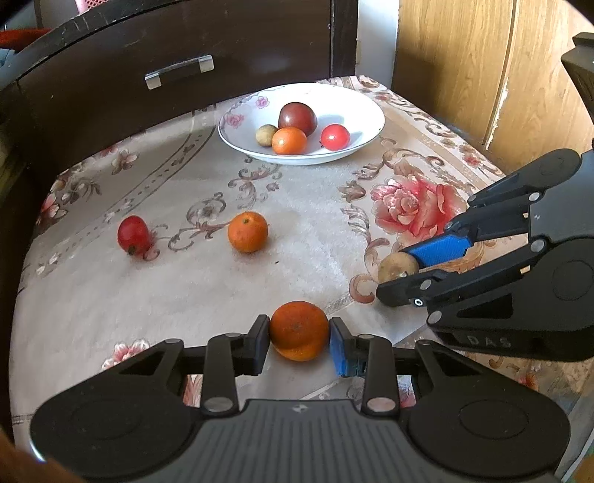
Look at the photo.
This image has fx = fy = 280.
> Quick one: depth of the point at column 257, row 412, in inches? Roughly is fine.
2 inches
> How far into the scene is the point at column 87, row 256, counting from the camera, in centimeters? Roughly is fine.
21 centimeters
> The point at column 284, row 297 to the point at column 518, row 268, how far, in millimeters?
147 millimeters
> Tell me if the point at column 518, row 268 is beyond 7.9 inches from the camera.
no
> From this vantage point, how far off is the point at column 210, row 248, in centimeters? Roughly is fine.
22 centimeters
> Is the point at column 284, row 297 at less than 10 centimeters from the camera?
no
